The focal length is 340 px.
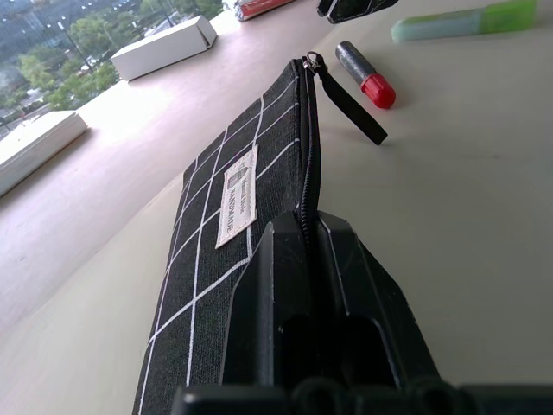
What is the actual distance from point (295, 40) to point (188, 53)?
183 millimetres

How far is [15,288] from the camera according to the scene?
0.751 feet

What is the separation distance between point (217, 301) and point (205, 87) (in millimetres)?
316

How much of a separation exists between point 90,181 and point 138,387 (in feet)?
0.779

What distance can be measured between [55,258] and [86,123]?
28.4 centimetres

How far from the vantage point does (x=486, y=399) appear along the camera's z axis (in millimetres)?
43

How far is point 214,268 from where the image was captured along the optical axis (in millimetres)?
139

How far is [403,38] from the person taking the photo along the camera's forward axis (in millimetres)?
287

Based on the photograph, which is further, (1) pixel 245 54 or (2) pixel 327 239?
(1) pixel 245 54

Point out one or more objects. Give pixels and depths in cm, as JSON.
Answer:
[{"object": "lime-green highlighter", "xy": [458, 20], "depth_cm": 25.7}, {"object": "red marker", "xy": [366, 77], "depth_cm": 23.3}]

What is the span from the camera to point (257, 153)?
16.8 centimetres

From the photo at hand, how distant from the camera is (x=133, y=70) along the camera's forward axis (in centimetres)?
50.6

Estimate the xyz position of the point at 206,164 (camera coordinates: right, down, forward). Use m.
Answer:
(-0.046, -0.029, 0.218)

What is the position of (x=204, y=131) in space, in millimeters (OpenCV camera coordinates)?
(-65, -69, 301)

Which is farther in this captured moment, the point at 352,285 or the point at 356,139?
the point at 356,139

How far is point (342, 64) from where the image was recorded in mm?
286

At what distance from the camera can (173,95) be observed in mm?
404

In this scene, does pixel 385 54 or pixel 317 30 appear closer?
pixel 385 54
